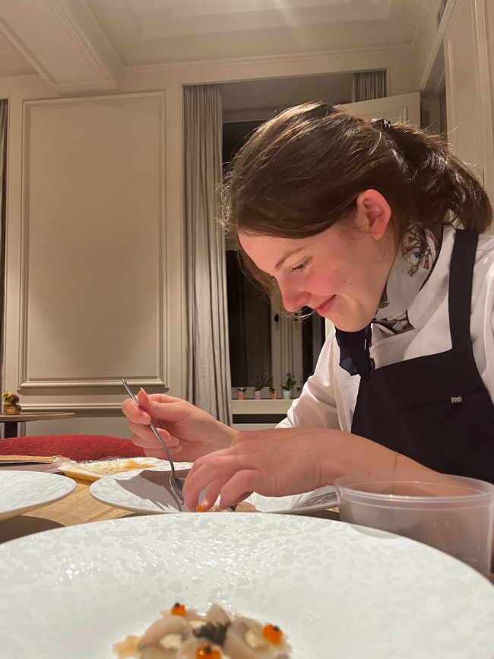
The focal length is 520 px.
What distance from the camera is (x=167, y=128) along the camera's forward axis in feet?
12.7

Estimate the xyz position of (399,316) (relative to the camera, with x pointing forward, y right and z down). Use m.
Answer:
(0.93, 0.27, -0.02)

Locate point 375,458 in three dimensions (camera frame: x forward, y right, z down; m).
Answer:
(0.62, 0.15, 0.15)

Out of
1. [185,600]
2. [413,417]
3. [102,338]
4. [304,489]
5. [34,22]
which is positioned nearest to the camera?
[185,600]

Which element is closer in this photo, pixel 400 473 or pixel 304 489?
pixel 400 473

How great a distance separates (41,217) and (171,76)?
1.45 meters

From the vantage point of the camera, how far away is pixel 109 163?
394 cm

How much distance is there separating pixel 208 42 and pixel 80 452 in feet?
10.6

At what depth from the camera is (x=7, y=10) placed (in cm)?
303

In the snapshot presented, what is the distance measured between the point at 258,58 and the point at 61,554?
3.98 m

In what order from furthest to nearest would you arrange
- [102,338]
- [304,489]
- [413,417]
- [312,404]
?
[102,338] → [312,404] → [413,417] → [304,489]

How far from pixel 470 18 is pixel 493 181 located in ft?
2.88

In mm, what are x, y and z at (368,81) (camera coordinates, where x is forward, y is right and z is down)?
(3781, 881, -1801)

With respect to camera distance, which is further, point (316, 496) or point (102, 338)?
point (102, 338)

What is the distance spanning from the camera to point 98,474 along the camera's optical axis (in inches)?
36.6

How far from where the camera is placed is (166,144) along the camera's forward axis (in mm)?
3875

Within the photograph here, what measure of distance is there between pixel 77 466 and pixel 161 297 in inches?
115

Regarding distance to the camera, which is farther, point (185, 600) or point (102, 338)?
point (102, 338)

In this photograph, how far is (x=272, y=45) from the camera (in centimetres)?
374

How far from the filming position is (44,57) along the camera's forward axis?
3502 millimetres

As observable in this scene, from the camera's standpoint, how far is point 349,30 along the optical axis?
12.0 ft

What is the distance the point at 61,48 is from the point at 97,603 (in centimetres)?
382

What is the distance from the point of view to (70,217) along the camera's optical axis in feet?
13.0
